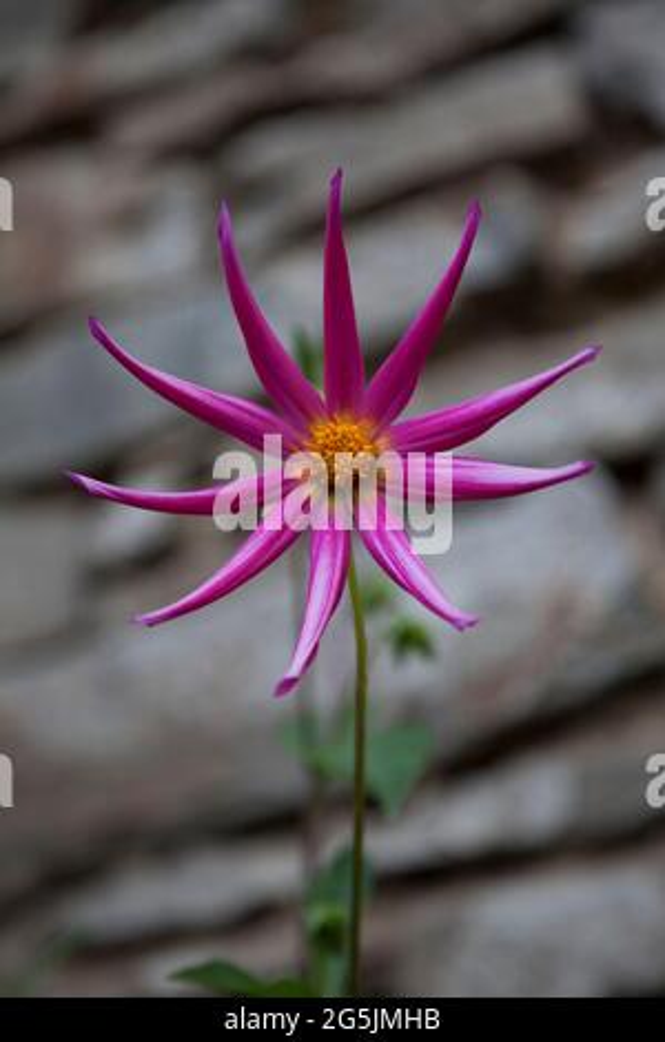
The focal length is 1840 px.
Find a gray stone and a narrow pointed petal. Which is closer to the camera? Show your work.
Gray stone: at (417, 136), depth ≈ 97.1 cm
Narrow pointed petal: at (340, 315), depth ≈ 42.4 cm
Depths: 42.4 < 97.1
Answer: narrow pointed petal
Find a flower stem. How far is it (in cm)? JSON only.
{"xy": [357, 783], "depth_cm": 43.2}
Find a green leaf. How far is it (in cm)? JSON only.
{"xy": [240, 981], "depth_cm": 45.8}
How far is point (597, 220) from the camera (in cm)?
91.4
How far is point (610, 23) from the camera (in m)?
0.960
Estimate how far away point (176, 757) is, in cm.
82.9
